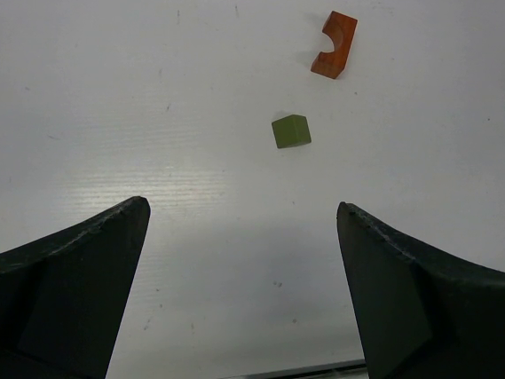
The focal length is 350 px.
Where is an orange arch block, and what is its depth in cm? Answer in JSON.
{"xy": [337, 43], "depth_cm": 38.0}
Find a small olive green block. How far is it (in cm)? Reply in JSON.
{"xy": [290, 130], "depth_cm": 35.8}
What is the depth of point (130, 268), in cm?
13.3
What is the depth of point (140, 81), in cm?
36.0
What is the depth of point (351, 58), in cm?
39.5
